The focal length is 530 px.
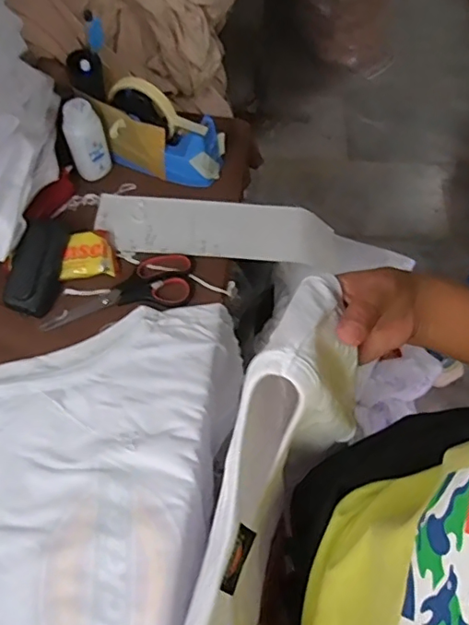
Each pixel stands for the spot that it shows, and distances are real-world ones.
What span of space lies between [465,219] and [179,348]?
157.4cm

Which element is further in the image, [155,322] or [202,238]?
[202,238]

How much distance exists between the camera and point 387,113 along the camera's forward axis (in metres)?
1.89

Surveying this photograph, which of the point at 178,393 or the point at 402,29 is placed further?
the point at 402,29

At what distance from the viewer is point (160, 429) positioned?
1.761ft

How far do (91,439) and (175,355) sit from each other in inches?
4.89

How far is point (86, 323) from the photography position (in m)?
0.59

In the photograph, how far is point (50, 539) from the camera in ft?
1.59

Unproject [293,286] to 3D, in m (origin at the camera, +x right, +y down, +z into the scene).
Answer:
(0.104, -0.046, 0.940)

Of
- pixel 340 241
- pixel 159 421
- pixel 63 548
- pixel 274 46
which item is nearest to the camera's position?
pixel 63 548

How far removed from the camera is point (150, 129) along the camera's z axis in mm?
637

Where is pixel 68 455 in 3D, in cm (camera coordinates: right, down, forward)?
(-16.8, 14.5, 52.0)

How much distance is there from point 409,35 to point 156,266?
1691 millimetres

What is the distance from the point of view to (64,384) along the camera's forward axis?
0.55m

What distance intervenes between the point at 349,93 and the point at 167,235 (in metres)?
1.48

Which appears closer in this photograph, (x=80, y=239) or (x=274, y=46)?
(x=80, y=239)

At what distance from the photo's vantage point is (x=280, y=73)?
178.7 cm

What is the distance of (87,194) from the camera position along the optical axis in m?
0.68

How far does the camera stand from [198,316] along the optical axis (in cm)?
59.6

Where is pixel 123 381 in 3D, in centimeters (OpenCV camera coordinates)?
(-11.8, 7.4, 55.5)

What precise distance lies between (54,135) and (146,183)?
12.3 centimetres

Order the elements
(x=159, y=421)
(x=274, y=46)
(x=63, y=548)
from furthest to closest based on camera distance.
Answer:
(x=274, y=46) → (x=159, y=421) → (x=63, y=548)

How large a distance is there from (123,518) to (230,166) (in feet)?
1.49
